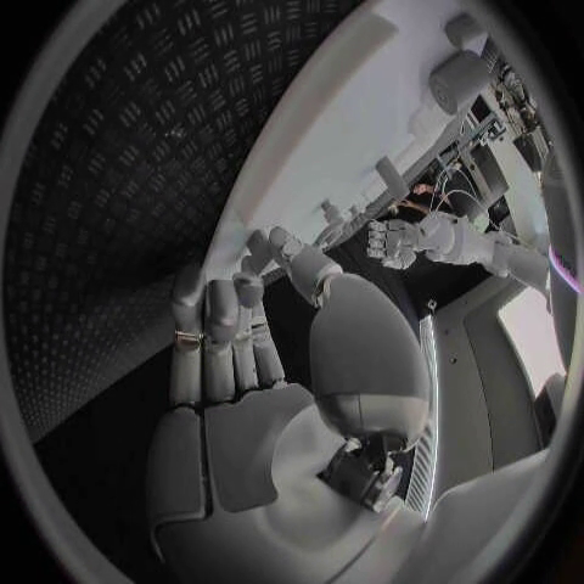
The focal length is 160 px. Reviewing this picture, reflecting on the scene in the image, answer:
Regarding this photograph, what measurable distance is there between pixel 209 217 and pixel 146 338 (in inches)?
5.30

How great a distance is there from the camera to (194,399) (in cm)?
7.4

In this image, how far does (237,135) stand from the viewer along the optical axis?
5.9 cm

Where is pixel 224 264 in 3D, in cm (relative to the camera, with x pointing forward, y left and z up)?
(13.8, 5.5, 1.9)

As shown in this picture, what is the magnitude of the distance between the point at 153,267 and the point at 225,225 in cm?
5.1

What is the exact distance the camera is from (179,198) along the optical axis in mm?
64

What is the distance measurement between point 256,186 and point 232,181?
0.016 metres

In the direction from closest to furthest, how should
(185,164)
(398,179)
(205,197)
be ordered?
(185,164)
(205,197)
(398,179)

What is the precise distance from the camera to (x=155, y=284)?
9.2 cm

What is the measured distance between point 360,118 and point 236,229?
0.094 meters

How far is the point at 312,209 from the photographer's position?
4.99 inches

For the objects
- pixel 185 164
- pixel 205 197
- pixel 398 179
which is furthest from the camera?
pixel 398 179

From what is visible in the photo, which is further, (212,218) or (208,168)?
(212,218)

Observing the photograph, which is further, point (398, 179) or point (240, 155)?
point (398, 179)

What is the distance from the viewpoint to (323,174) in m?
0.090

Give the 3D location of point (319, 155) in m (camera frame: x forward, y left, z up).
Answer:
(0.072, -0.017, 0.056)

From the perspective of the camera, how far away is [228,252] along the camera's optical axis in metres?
0.125

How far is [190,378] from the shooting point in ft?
0.254

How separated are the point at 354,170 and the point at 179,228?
0.129 metres

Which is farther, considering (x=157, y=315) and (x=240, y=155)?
(x=157, y=315)

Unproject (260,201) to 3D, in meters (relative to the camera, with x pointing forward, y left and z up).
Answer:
(0.077, 0.013, 0.036)

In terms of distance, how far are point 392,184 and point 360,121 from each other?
0.271ft

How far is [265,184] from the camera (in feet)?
0.237
